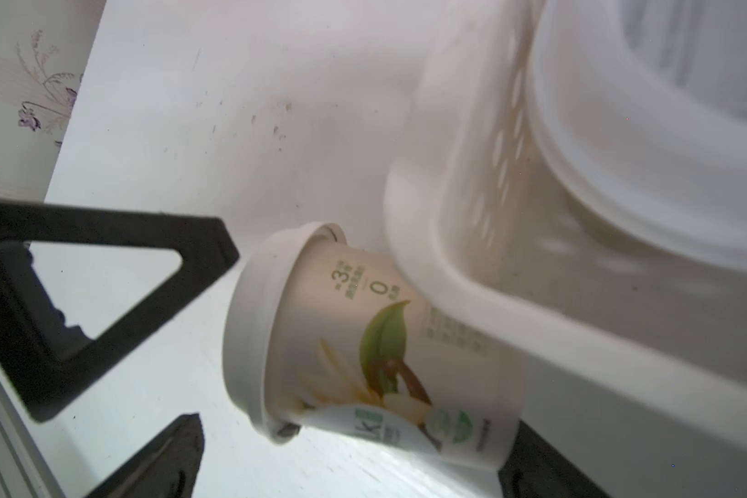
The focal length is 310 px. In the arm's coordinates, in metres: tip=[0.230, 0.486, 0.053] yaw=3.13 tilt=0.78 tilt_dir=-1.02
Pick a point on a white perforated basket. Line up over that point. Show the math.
White perforated basket: pixel (659, 324)
Where the gripper would land: (389, 399)
Offset right in the image ≈ 0.089 m
Offset up in the image ≈ 0.032 m
Image right, in the arm's axes = (cos(yaw), sin(yaw)) = (cos(3.13), sin(3.13)) = (-1.000, 0.012)
Image up, in the arm's axes = (-sin(yaw), cos(yaw)) = (-0.012, -1.000)
Move = offset right × image right + offset up × image up = 0.089 × (-1.000, 0.012) + 0.032 × (-0.012, -1.000) = (-0.089, -0.031) m
Target = tip + move = (0.230, 0.486) + (-0.089, -0.031) = (0.141, 0.455) m
Length of the move = √((-0.089)² + (-0.031)²) = 0.094 m
Already lined up (within 0.02 m)? 0.094 ≥ 0.02, so no
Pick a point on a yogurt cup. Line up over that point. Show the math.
Yogurt cup: pixel (325, 288)
Where the gripper would land: (389, 399)
Offset right in the image ≈ 0.005 m (measured parallel to the ground, though from here the point appears left of the landing spot)
Offset up in the image ≈ 0.040 m
Image right, in the arm's axes = (cos(yaw), sin(yaw)) = (cos(3.13), sin(3.13)) = (-1.000, 0.012)
Image up, in the arm's axes = (-sin(yaw), cos(yaw)) = (-0.012, -1.000)
Move = offset right × image right + offset up × image up = 0.005 × (-1.000, 0.012) + 0.040 × (-0.012, -1.000) = (-0.005, -0.040) m
Target = tip + move = (0.230, 0.486) + (-0.005, -0.040) = (0.225, 0.446) m
Length of the move = √((-0.005)² + (-0.040)²) = 0.040 m
Already lined up (within 0.02 m)? 0.040 ≥ 0.02, so no
